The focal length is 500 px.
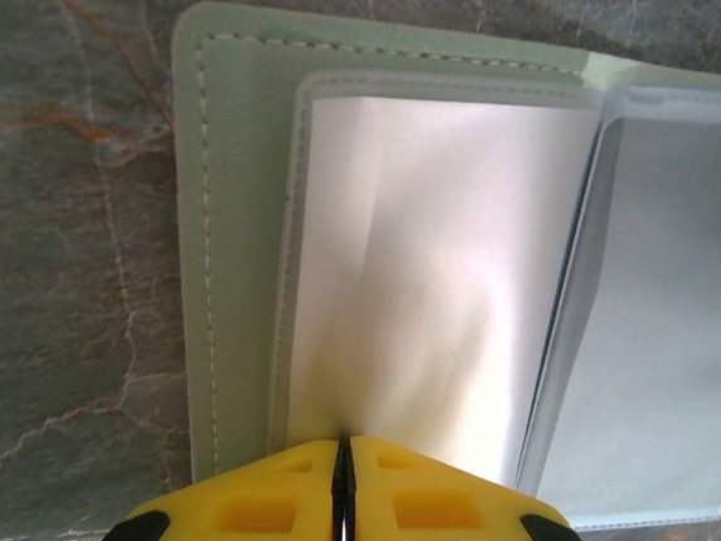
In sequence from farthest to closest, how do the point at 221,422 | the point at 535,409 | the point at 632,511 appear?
1. the point at 632,511
2. the point at 535,409
3. the point at 221,422

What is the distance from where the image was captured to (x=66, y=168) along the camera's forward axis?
61 millimetres

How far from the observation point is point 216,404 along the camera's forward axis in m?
0.081

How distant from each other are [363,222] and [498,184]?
2.3cm

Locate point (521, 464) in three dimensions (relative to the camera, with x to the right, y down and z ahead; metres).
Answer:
(0.035, 0.042, 0.109)

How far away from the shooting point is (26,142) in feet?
0.193

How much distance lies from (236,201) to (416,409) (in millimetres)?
50

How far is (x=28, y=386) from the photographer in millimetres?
69

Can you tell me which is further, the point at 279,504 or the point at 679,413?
the point at 679,413

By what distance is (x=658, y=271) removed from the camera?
3.93 inches

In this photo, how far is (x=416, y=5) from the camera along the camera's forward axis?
72 millimetres

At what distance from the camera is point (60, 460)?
0.075 metres

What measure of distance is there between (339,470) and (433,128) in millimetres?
54

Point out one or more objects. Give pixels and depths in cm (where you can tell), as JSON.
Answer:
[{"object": "clear pocket leaf", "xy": [444, 262]}, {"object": "card holder", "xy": [235, 224], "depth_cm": 7.2}]

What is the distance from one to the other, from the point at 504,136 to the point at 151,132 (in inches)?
2.09

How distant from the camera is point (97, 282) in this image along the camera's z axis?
68 mm

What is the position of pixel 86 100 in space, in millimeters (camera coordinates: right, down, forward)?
(-34, -21, 60)

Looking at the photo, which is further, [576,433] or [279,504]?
[576,433]
